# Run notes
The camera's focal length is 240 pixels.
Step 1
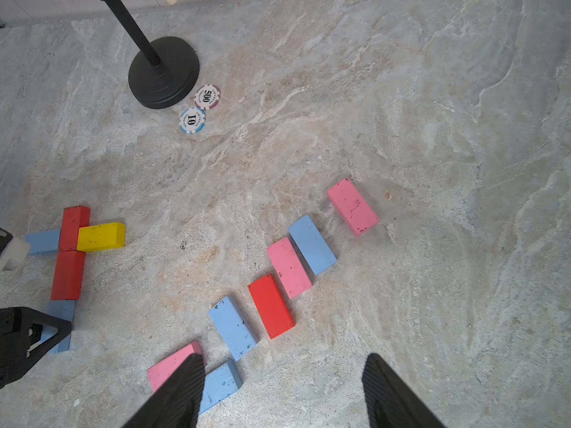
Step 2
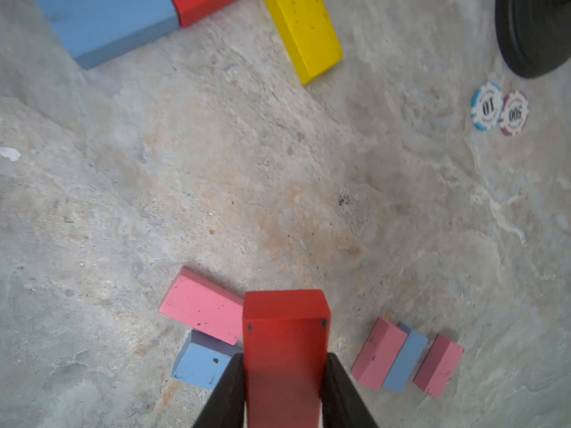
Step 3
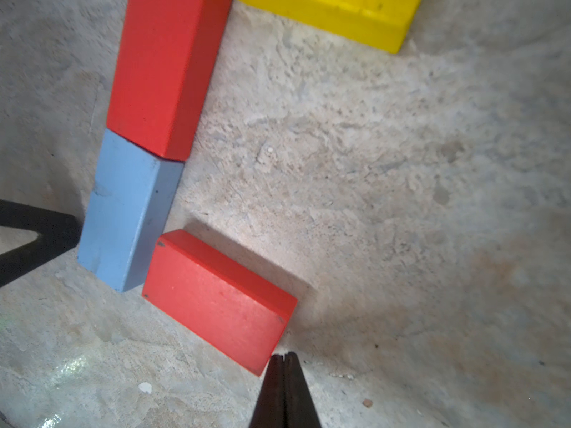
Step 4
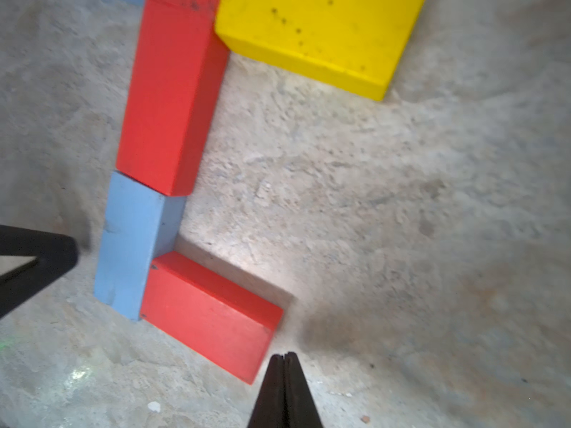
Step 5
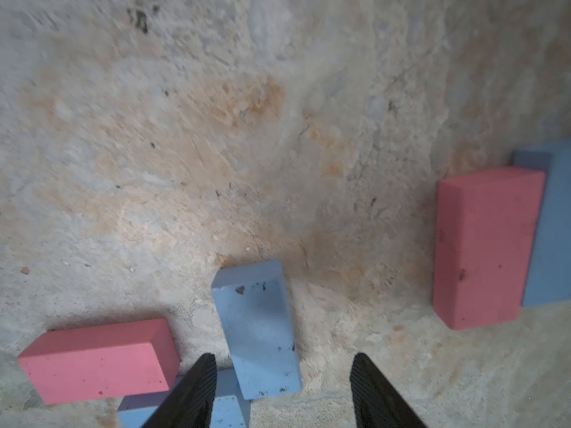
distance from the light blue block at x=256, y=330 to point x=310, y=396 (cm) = 7
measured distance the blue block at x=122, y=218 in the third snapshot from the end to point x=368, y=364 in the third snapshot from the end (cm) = 12
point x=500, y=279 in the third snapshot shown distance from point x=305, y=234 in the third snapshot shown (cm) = 7
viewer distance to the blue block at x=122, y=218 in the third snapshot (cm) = 10
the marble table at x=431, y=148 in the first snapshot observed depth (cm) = 29
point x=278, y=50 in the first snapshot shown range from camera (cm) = 37
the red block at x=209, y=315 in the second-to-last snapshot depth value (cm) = 10
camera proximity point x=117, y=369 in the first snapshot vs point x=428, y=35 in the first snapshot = point x=117, y=369 in the first snapshot
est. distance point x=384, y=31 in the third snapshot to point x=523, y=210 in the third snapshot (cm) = 7
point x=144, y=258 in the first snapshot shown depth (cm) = 32
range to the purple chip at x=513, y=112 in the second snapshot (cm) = 26
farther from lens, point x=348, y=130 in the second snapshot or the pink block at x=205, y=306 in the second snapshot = point x=348, y=130 in the second snapshot
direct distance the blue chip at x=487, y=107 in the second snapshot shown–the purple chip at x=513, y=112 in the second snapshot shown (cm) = 4
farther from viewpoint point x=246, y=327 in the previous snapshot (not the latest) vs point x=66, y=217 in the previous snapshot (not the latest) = point x=66, y=217 in the previous snapshot (not the latest)
